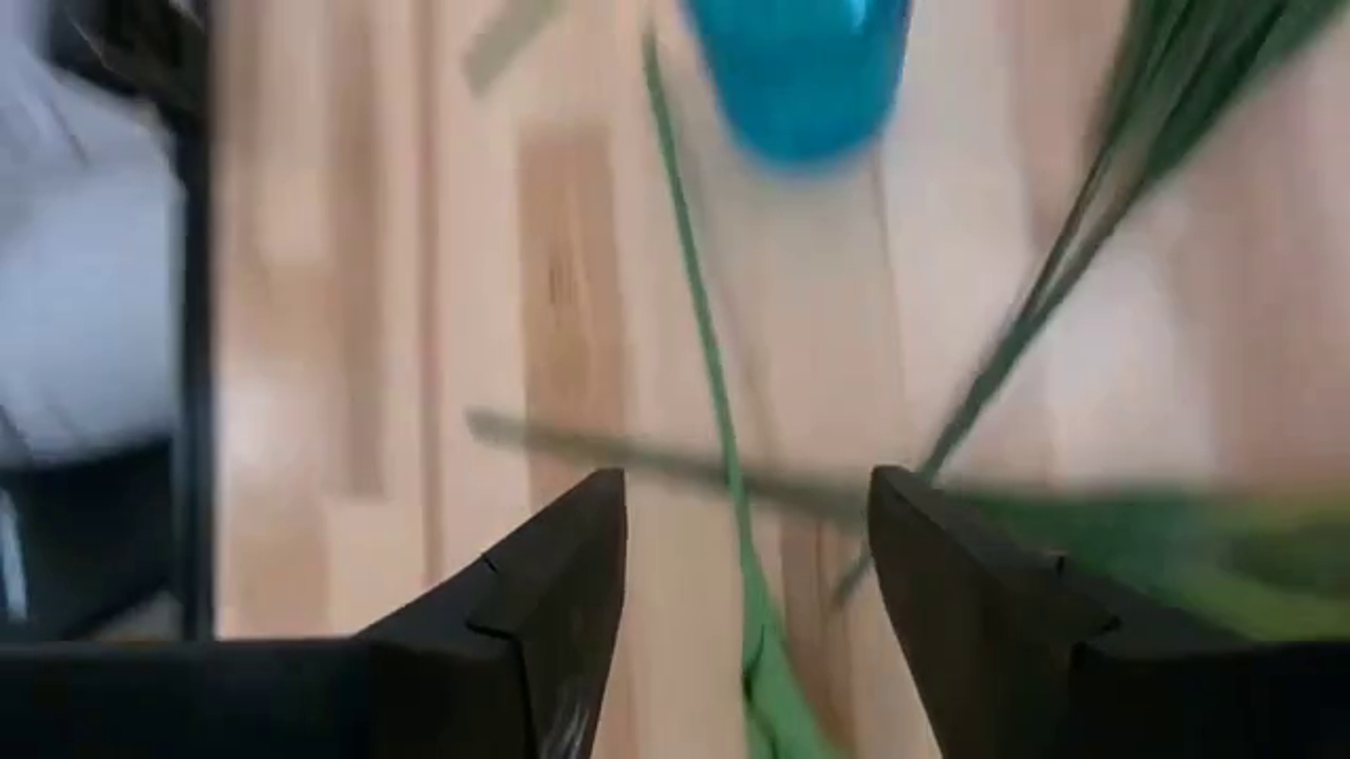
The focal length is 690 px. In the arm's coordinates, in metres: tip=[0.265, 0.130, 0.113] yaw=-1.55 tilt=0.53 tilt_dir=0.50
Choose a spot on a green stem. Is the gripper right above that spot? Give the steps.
Green stem: pixel (714, 376)
Spot straight below the gripper: (813, 480)
Error right in the image ≈ -0.033 m
Error up in the image ≈ 0.034 m
Image right, in the arm's axes = (cos(yaw), sin(yaw)) = (cos(-1.55), sin(-1.55)) = (0.021, -1.000)
Image up, in the arm's axes = (-sin(yaw), cos(yaw)) = (1.000, 0.021)
Move = error right × image right + error up × image up = -0.033 × (0.021, -1.000) + 0.034 × (1.000, 0.021) = (0.033, 0.034) m
Goal = tip + move = (0.265, 0.130) + (0.033, 0.034) = (0.298, 0.164) m
Distance to move = √(0.033² + 0.034²) = 0.047 m
Lined up (within 0.02 m)? 0.047 ≥ 0.02, so no
